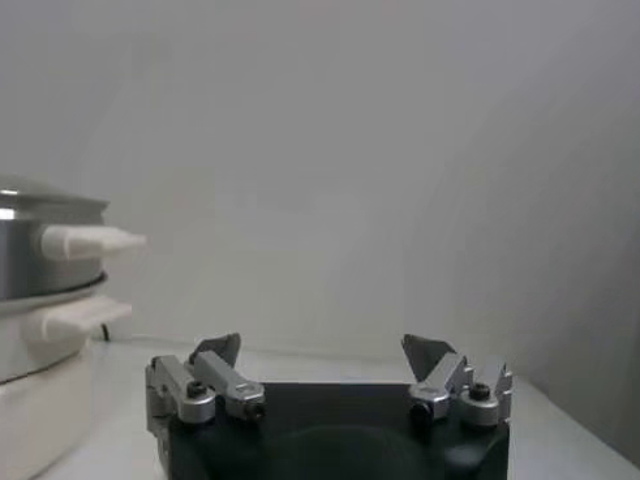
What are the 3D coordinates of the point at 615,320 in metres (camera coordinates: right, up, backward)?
(0.443, -0.120, -0.653)

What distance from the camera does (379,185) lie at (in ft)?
2.119

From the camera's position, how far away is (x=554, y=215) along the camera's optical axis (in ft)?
2.110

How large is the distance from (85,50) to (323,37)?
372mm

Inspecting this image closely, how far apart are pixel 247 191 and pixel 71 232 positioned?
0.370 meters

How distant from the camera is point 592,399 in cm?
66.3

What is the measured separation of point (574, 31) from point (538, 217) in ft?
0.876

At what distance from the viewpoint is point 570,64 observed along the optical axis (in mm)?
625

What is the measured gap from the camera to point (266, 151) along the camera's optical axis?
2.130 ft

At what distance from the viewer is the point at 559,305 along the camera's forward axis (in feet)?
2.145

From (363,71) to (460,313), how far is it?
39.2 cm

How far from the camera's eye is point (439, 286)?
2.150 feet

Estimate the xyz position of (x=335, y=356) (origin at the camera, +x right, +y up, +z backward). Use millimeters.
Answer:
(24, -182, -668)

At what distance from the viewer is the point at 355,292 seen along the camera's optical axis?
2.161 ft

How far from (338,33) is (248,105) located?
0.556ft

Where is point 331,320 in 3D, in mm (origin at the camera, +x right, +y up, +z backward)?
(17, -124, -662)

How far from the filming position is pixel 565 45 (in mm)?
623

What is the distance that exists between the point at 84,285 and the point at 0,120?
504 mm
